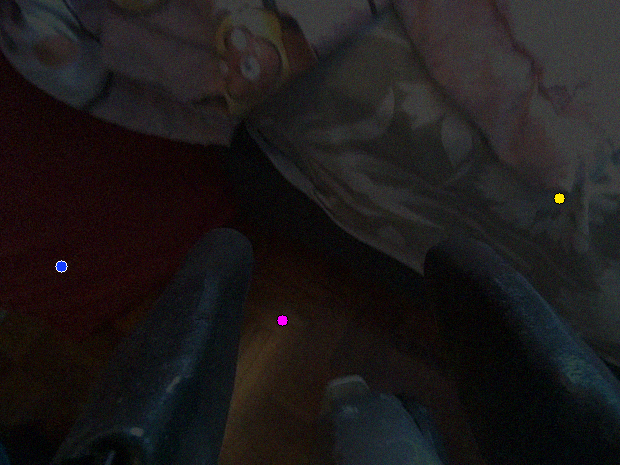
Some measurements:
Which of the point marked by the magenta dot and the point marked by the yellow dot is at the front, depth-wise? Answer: That would be the point marked by the yellow dot.
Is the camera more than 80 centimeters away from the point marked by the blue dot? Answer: no
